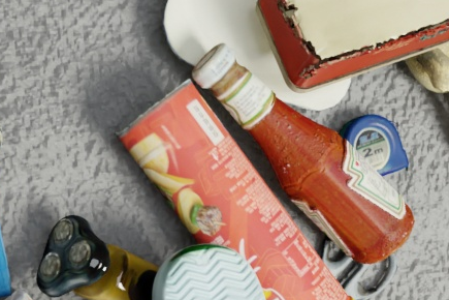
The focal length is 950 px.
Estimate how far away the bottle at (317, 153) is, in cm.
71.6
